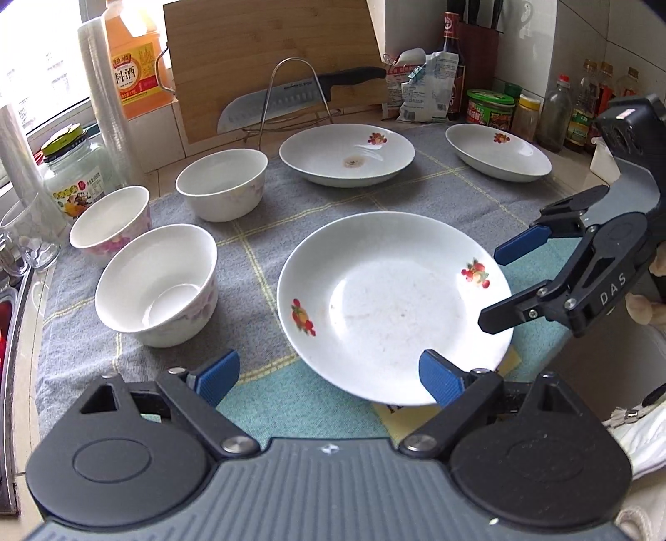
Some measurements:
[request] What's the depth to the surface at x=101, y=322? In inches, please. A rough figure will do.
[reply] 10 in.
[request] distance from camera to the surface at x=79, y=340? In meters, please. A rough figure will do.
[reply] 0.23 m.
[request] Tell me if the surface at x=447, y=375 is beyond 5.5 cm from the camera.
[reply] Yes.
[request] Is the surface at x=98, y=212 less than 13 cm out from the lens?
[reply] No.
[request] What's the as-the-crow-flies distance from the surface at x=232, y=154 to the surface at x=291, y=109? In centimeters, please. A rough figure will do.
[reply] 14 cm.
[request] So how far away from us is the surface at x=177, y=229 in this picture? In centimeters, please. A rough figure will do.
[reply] 24 cm.
